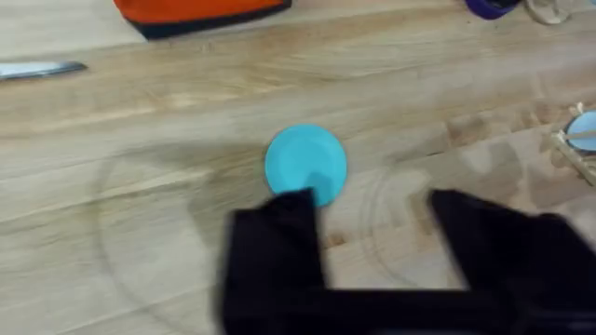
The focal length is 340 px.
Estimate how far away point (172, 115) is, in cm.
43.3
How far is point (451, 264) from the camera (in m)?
0.516
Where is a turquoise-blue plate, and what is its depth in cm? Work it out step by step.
Location: (304, 157)
Opposite edges: (267, 151), (346, 174)
Apparent size = sqrt((346 - 267)^2 + (174 - 151)^2) = 82 px
Physical size ≈ 11.5 cm
Depth = focal length * physical size / apparent size = 340 * 11.5 / 82 = 47.7 cm
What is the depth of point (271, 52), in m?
0.472
